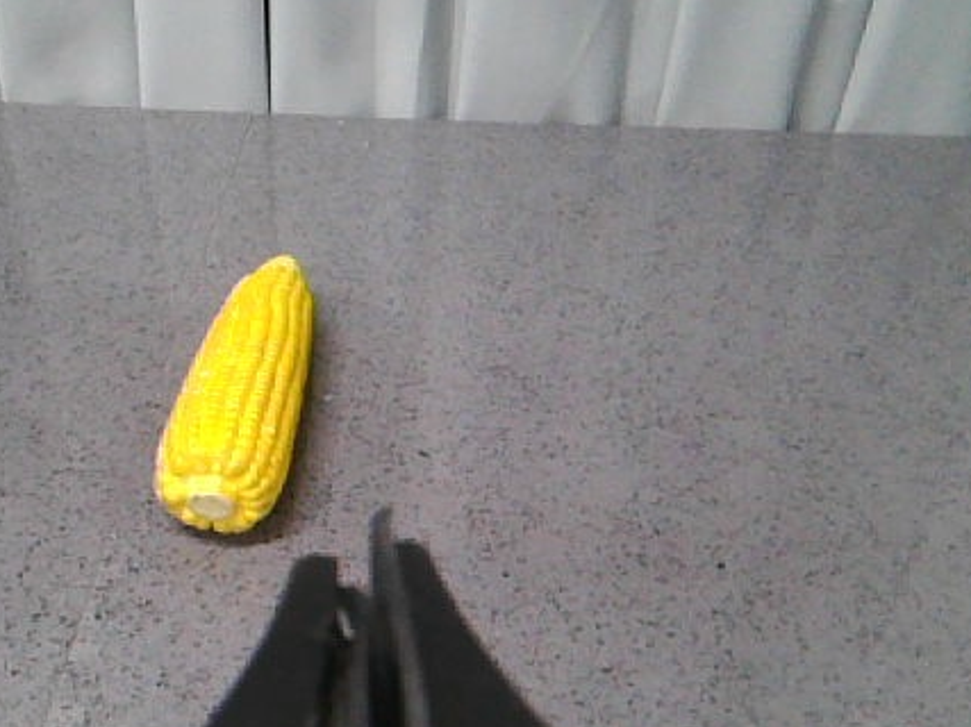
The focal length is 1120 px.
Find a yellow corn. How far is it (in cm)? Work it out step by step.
Position in the image: (226, 441)
Opposite edges: (189, 373), (299, 410)
Size in the image = √((299 − 189)² + (410 − 373)²) = 116 px
True size ≈ 4.7 cm
Depth = focal length × true size ÷ size in the image = 1120 × 4.7 ÷ 116 = 45.4 cm
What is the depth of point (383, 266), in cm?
61.2
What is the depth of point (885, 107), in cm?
75.7
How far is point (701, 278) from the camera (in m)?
0.605
